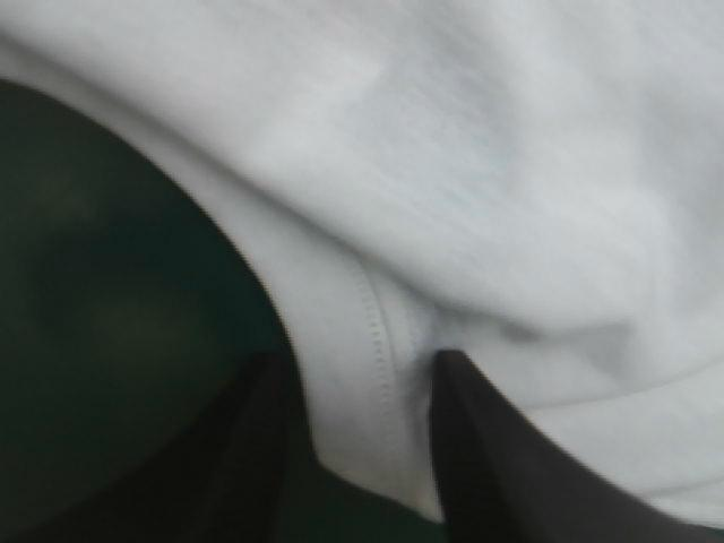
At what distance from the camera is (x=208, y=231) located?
10.3 centimetres

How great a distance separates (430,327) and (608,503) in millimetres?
49

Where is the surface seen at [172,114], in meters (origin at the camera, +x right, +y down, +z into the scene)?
(-0.029, -0.020, 0.087)

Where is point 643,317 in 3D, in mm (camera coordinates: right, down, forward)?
(57, 15, 112)

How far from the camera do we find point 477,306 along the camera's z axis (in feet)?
0.339

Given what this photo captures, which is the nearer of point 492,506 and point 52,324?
point 492,506

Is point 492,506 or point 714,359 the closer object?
point 492,506

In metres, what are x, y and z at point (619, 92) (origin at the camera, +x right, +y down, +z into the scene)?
(0.047, -0.027, 0.101)

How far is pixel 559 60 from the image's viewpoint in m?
0.096

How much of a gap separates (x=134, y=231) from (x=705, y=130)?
0.347ft

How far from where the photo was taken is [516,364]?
0.384ft

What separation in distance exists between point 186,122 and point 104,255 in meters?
0.032

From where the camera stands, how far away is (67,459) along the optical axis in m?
0.117

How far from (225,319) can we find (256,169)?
0.034 m

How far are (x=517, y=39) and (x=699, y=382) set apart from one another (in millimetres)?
90

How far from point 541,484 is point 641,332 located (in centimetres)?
5.6

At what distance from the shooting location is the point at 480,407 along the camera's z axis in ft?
0.299

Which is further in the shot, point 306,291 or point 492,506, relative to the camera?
point 306,291

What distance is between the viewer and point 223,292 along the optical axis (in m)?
0.107

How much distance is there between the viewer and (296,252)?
104 mm

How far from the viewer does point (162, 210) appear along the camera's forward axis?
0.100 meters
